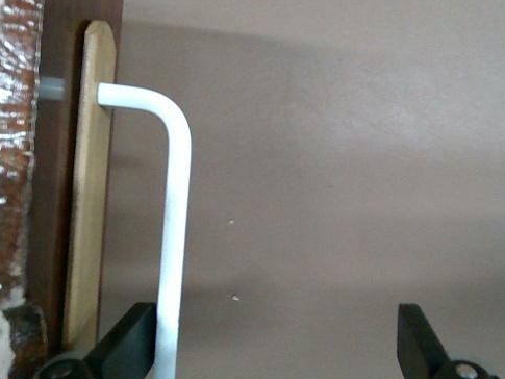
* **alignment offset from the gripper axis to the smooth white U-shaped bar handle (cm):** left: 5.4 and up: 9.0
